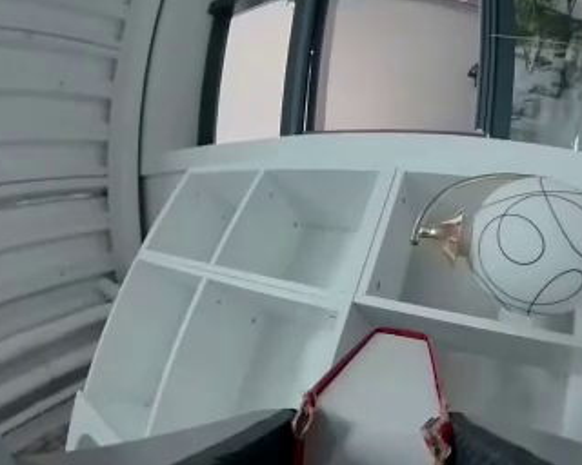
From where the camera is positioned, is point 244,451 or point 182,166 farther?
point 182,166

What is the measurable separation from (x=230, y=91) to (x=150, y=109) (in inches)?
18.51

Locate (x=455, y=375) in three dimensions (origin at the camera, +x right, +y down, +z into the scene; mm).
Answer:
(326, 292, 441)

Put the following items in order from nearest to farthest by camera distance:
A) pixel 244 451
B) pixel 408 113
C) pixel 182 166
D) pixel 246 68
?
pixel 244 451 → pixel 408 113 → pixel 182 166 → pixel 246 68

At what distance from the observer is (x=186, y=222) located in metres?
0.869

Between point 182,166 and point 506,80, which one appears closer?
point 506,80

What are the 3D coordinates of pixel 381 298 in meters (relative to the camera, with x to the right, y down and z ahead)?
(0.130, 0.097, 0.380)

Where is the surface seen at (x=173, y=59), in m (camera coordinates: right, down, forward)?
(-0.732, -1.023, 1.557)

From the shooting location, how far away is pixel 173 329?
0.837 metres

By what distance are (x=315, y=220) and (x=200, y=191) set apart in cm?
38.3

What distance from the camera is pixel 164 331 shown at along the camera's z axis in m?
0.815

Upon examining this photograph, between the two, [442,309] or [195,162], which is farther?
[195,162]

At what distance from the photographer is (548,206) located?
154 mm

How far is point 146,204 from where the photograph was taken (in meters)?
1.594

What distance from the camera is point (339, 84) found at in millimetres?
1296

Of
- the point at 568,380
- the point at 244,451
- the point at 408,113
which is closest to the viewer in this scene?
the point at 244,451

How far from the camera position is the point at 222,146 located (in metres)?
1.138

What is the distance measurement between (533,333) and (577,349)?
0.074 m

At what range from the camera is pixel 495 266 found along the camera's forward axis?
0.588 ft

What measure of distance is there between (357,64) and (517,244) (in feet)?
4.490

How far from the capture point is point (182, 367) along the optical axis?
1.752 feet

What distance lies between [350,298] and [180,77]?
5.768 feet

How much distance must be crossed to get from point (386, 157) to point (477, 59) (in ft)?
2.805
